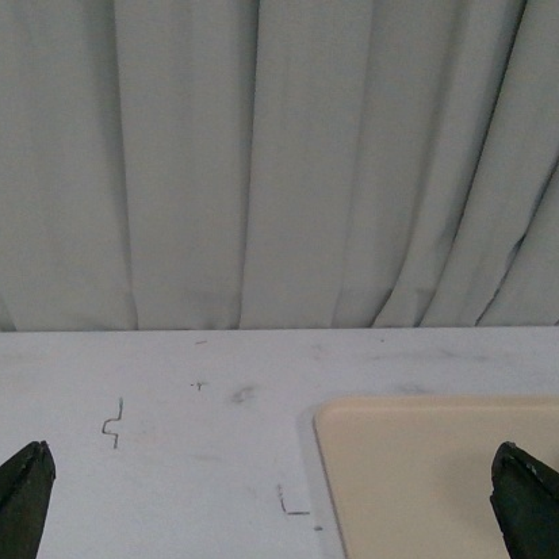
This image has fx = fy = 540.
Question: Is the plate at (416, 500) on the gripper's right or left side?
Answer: To line up with the plate at (416, 500), the gripper must shift right.

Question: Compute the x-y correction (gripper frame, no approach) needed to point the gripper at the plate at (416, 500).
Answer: In the tool frame, pointing the fingers straight at the plate at (416, 500) calls for a shift of 15.0cm right and 25.1cm down.

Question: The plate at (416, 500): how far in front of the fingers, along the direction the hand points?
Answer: The plate at (416, 500) lies ahead of the gripper tips, along the gripper axis, by 21.8cm.

